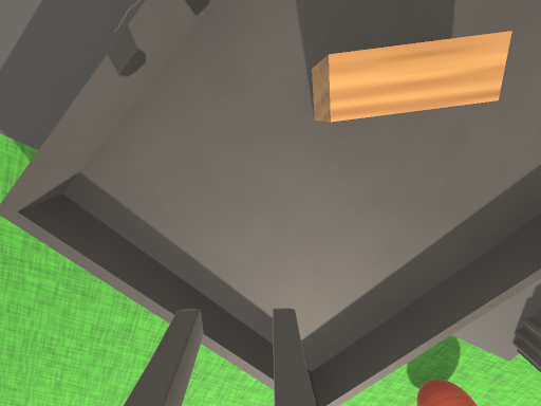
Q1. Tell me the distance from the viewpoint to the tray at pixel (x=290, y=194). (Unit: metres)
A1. 0.13 m

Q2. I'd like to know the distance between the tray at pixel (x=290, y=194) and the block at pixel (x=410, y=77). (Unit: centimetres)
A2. 7 cm

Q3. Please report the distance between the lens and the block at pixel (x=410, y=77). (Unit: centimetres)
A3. 9 cm

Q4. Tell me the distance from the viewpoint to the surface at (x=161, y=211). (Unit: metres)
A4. 0.13 m

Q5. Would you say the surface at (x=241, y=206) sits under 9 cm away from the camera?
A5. nope

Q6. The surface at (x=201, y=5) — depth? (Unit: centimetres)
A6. 9 cm

